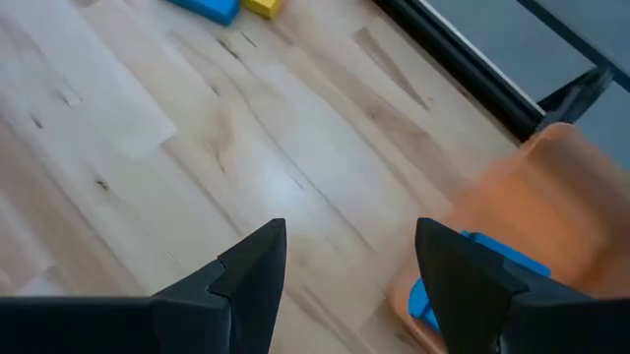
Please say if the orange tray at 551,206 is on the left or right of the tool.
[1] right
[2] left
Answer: 1
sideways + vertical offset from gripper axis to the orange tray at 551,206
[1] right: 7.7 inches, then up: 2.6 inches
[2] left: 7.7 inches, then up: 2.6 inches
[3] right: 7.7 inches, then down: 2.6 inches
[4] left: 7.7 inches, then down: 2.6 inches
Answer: 3
